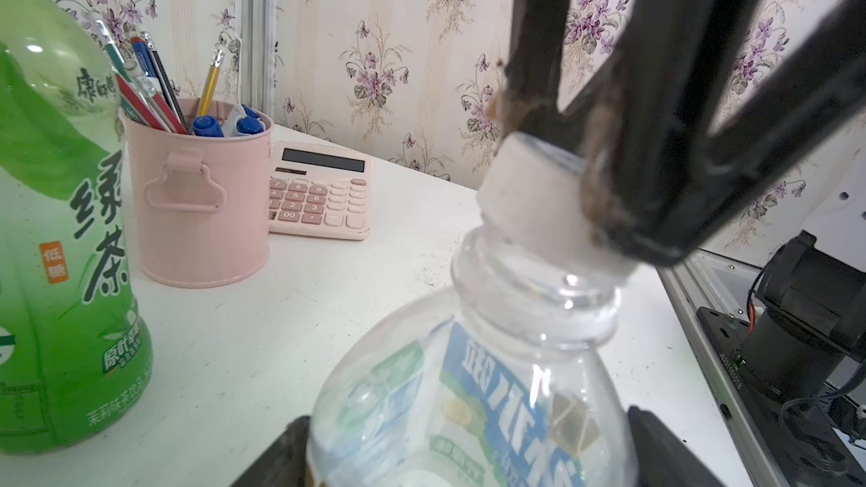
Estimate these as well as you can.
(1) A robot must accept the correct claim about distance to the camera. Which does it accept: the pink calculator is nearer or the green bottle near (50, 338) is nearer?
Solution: the green bottle is nearer
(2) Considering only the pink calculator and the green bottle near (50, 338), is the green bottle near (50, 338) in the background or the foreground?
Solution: the foreground
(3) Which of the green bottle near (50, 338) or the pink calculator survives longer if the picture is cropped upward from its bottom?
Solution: the pink calculator
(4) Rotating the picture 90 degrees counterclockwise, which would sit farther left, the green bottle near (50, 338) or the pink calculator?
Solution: the pink calculator
